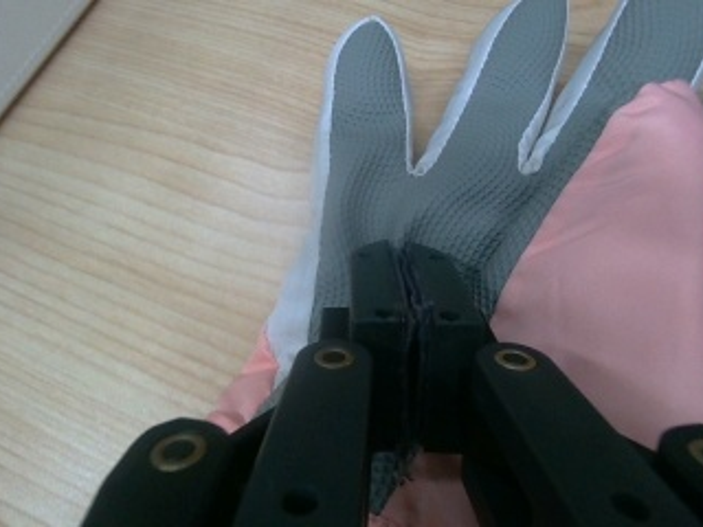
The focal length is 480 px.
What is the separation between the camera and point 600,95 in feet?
0.41

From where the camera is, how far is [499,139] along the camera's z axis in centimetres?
13.0

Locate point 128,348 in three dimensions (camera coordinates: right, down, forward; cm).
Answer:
(-6.5, 2.5, 13.9)

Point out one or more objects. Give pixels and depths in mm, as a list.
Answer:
- grey palm fabric [453,165]: 129 mm

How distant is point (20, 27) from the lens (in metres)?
0.18

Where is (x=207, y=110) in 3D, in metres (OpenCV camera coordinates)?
(-0.051, -0.054, 0.169)

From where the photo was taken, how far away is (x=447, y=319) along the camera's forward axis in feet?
0.26

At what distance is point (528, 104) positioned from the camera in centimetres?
13.1

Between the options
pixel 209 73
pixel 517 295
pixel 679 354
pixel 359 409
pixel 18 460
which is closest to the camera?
pixel 359 409

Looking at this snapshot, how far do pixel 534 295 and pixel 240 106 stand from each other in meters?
0.12

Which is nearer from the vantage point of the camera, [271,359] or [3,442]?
[271,359]

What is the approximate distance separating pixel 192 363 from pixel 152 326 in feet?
0.06

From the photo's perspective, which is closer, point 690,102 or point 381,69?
point 690,102

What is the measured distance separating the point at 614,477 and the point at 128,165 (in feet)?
0.55

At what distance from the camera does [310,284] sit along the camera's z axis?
11.1 cm

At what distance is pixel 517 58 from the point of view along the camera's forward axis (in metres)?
0.13

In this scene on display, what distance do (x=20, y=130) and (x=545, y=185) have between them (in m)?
0.19

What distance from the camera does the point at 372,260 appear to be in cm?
9.8
